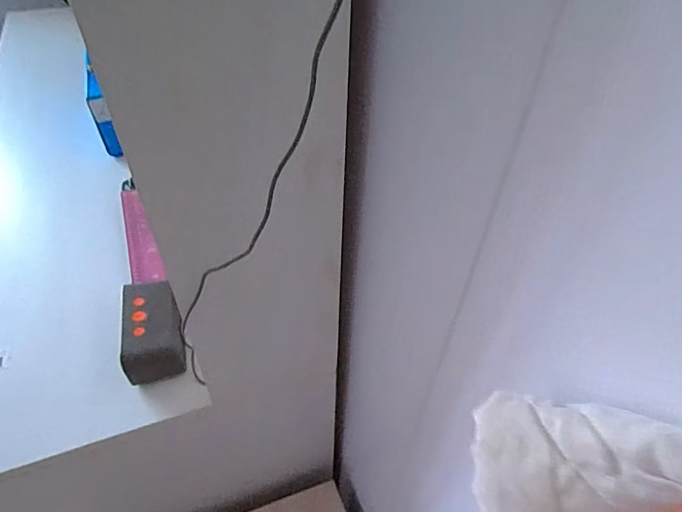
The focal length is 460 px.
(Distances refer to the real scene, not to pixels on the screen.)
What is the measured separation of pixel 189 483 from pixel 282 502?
15.9cm

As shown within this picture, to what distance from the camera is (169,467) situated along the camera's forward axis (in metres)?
0.732

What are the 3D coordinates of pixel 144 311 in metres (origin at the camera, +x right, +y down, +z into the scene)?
(-0.251, 0.073, 0.582)

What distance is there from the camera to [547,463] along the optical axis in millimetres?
179

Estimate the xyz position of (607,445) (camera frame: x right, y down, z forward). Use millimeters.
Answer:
(97, 70, 167)

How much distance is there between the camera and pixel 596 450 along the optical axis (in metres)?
0.169

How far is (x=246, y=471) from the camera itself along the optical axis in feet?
2.442

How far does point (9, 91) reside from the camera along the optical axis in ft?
3.687

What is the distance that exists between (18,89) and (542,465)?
4.516ft

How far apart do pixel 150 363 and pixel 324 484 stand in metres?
0.423

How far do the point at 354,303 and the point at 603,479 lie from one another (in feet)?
1.220

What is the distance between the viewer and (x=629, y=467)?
16.0 centimetres

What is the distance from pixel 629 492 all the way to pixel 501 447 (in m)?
0.047

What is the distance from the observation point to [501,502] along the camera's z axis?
192 mm

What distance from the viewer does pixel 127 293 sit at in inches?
23.36

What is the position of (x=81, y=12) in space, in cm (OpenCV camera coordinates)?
(-13.9, -12.9, 25.5)

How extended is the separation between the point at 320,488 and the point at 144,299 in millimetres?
462

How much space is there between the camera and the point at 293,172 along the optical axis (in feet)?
1.188
